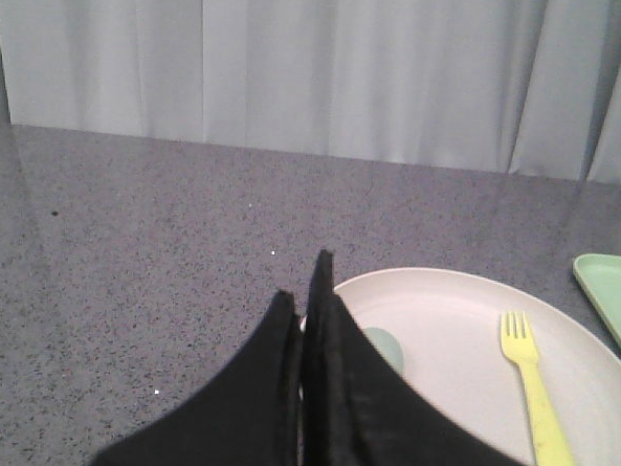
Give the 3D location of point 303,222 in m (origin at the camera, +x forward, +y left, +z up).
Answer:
(0.565, 0.008, 0.012)

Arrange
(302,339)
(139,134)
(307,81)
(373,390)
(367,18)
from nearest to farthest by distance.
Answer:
1. (373,390)
2. (302,339)
3. (367,18)
4. (307,81)
5. (139,134)

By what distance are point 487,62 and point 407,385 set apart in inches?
26.44

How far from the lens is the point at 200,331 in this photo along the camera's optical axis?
40.0 cm

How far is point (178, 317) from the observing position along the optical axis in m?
0.41

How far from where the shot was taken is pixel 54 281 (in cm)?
44.2

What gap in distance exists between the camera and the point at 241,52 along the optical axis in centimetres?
68.7

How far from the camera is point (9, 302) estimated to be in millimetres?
416

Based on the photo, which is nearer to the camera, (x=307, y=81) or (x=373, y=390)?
(x=373, y=390)

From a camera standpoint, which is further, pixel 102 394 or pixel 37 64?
pixel 37 64

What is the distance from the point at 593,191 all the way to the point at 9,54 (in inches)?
32.68

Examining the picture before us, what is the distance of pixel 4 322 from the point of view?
0.40m

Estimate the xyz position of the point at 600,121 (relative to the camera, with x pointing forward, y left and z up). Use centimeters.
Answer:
(69.1, -39.1, 15.0)

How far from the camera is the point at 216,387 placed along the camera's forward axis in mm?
78

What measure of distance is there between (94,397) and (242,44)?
1.631 feet

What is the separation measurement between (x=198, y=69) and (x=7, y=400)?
0.50 metres

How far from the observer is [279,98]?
71.4 cm

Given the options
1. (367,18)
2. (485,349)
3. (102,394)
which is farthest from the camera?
(367,18)

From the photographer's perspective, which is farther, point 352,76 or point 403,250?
point 352,76

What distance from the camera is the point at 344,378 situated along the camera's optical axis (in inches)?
3.24

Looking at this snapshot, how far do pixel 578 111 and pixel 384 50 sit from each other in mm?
271

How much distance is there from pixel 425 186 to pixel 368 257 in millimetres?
208

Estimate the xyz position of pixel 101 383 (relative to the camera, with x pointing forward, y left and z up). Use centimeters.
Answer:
(35.0, 14.0, -10.0)
